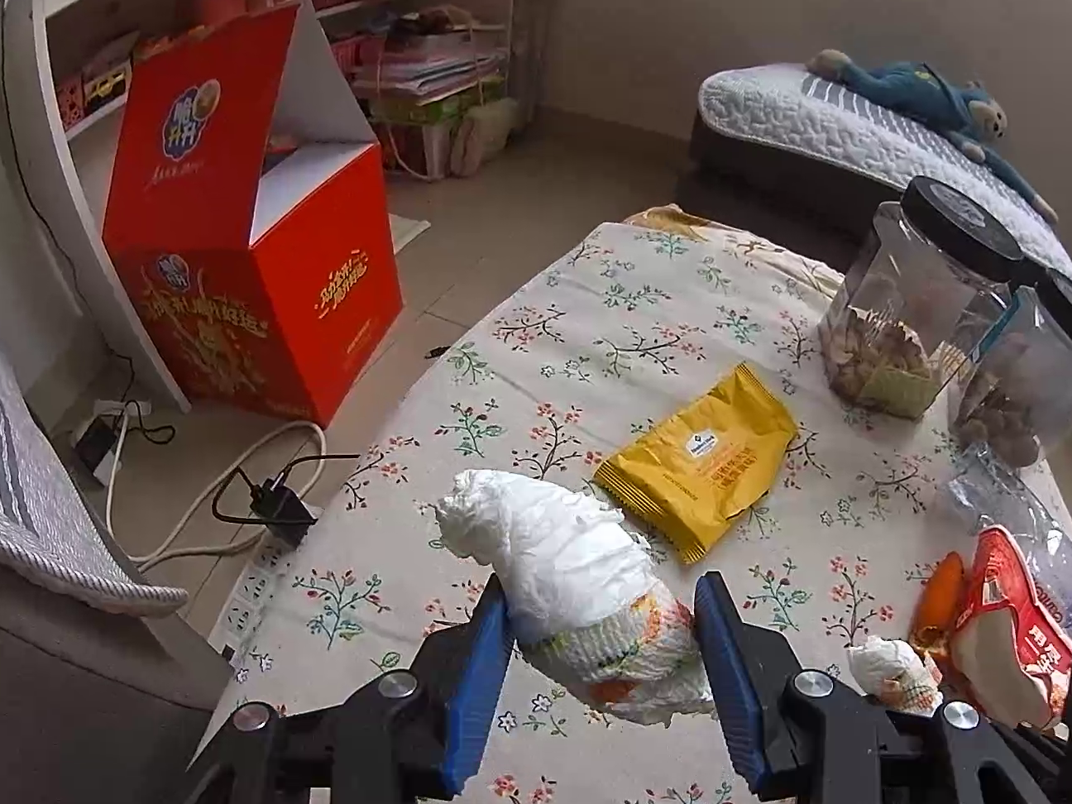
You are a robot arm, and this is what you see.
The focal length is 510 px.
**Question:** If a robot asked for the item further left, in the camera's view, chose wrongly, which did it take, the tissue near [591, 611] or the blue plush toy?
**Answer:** the blue plush toy

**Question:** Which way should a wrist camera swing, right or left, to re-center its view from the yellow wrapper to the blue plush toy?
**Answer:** right

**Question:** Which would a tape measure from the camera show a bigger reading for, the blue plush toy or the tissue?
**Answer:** the blue plush toy

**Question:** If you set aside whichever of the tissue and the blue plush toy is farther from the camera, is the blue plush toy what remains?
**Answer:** no

